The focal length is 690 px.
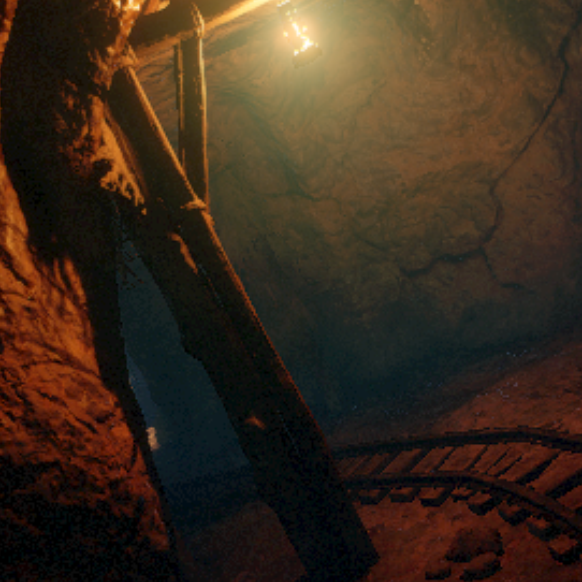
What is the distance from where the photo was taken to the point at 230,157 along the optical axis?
917 centimetres

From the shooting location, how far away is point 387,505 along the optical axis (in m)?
6.02

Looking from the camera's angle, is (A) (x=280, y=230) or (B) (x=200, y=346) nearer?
(B) (x=200, y=346)

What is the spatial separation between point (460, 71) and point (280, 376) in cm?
519

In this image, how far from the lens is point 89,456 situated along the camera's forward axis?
13.1 ft

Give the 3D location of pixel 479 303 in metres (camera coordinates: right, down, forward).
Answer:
(2.58, 0.21, 9.30)

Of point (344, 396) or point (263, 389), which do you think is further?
point (344, 396)

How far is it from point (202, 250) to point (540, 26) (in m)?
5.66

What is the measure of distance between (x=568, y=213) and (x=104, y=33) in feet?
19.8

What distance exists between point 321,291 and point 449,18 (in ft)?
12.2

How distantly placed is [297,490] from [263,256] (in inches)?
198

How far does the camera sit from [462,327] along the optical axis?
9.54 metres

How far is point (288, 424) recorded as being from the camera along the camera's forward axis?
4.94 m

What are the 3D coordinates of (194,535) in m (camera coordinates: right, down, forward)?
(-1.05, 2.68, 7.24)

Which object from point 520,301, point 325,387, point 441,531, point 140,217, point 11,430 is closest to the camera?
point 11,430

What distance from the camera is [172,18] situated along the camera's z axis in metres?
4.94

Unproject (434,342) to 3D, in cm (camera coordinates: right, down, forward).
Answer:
(211, 79, 995)

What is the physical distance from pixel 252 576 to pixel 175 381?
545cm

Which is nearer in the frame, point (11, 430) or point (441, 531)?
point (11, 430)

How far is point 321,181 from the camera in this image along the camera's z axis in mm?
9362

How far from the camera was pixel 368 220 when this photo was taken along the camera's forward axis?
959 cm

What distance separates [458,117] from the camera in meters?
8.61

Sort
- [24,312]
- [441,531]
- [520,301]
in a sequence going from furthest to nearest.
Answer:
[520,301] > [441,531] > [24,312]
